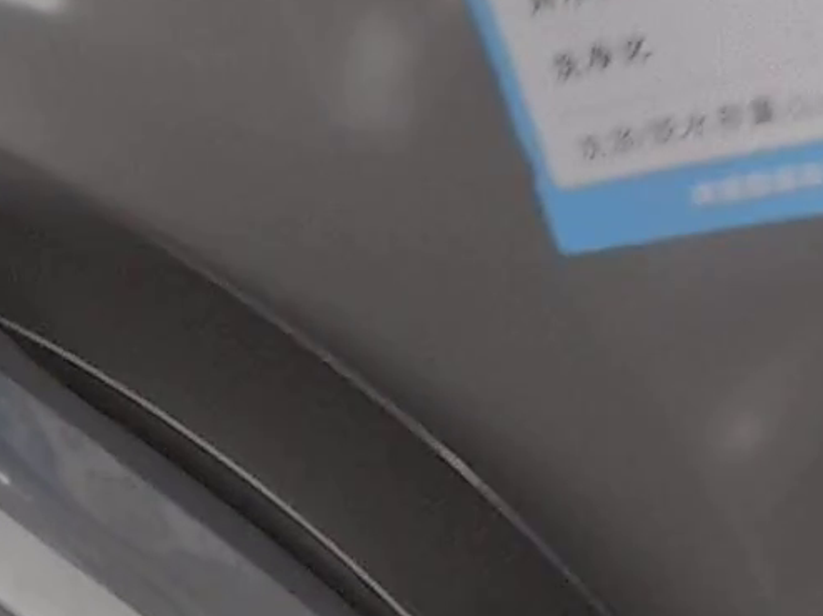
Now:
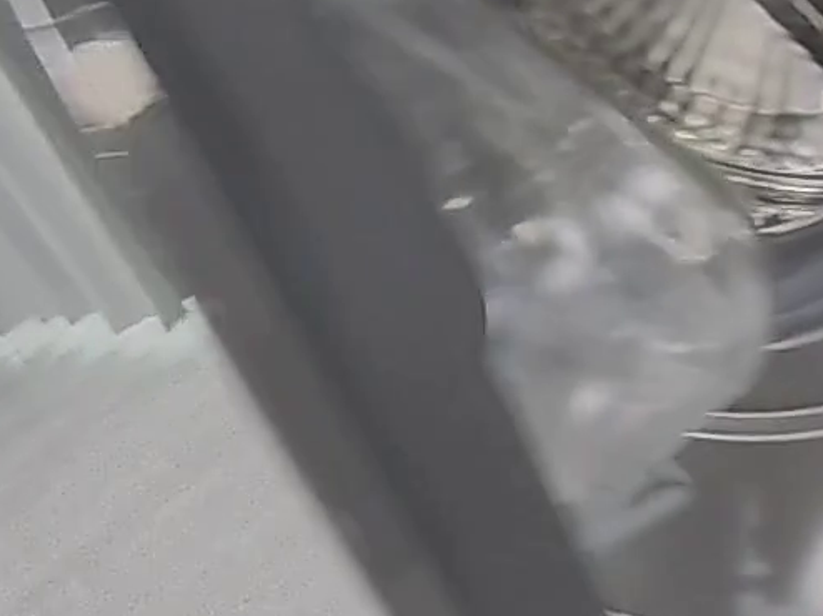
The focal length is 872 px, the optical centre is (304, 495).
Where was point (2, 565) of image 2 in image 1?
out of view
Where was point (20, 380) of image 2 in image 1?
out of view
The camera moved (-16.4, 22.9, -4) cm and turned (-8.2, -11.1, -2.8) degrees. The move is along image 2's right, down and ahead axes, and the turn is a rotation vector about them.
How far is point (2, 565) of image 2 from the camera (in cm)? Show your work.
In image 1: out of view, so can't triangulate
Depth ~ 139.5 cm
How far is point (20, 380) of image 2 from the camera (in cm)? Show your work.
In image 1: out of view, so can't triangulate
Depth ~ 213.1 cm
